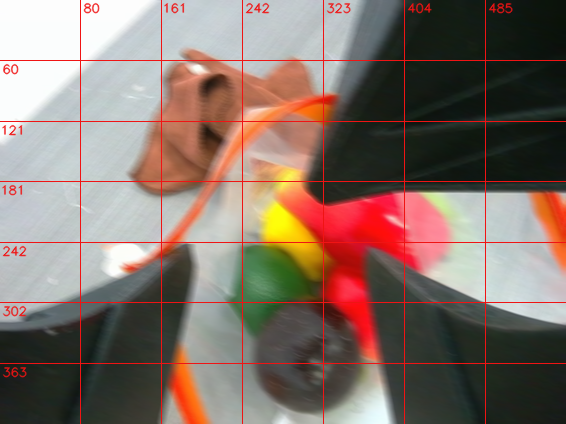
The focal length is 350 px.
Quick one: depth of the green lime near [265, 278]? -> 244 mm.
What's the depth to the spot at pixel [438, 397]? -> 80 mm.
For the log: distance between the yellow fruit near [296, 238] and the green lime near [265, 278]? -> 38 mm.
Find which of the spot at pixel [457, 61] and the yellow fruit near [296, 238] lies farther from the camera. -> The yellow fruit near [296, 238].
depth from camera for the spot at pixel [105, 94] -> 460 mm.
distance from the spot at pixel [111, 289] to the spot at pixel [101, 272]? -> 293 mm.
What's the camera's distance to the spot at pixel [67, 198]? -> 395 mm.
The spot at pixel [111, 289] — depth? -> 94 mm.
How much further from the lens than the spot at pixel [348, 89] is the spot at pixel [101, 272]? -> 270 mm.
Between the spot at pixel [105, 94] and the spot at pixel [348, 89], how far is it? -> 475 mm.
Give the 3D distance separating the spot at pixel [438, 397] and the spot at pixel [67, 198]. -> 428 mm.
